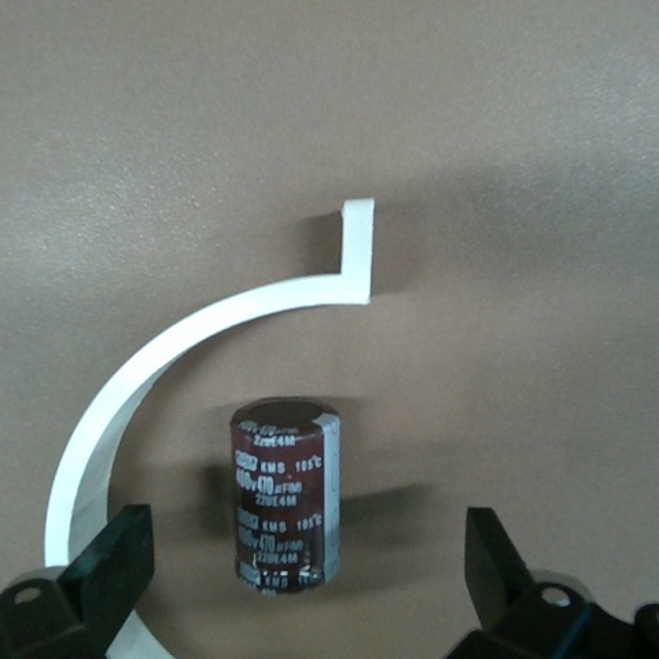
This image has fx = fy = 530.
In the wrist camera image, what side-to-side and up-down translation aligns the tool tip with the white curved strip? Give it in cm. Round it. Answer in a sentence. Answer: For the TCP to aim directly at the white curved strip, the required in-plane correction is 4 cm left and 5 cm up.
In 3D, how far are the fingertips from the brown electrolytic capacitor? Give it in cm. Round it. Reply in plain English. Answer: Distance from the fingertips to the brown electrolytic capacitor: 4 cm.
